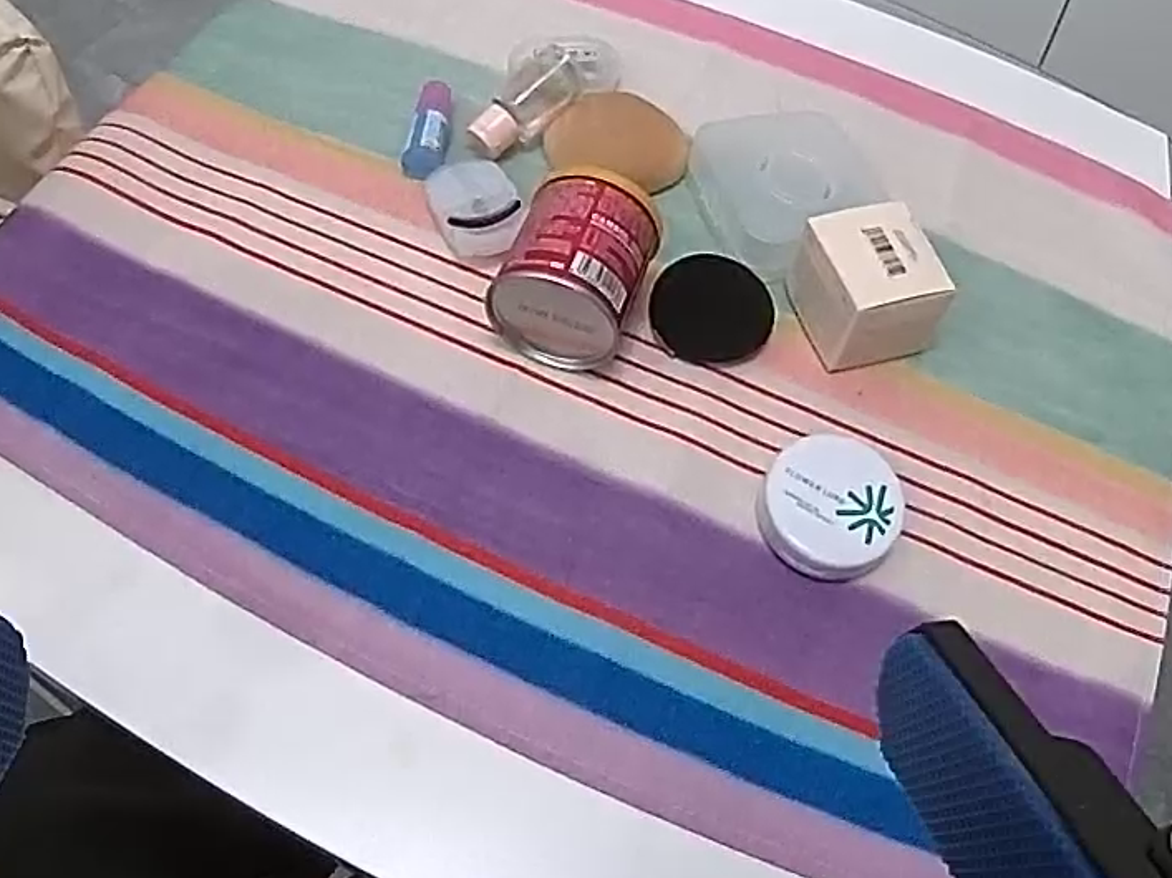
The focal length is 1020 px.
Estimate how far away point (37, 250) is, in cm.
44.8
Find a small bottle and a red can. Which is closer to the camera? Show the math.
Small bottle: at (426, 139), depth ≈ 46.5 cm
Red can: at (574, 267), depth ≈ 37.2 cm
Comparison: 37.2 < 46.5
Closer to the camera: red can
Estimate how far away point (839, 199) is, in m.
0.433
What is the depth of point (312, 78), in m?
0.518
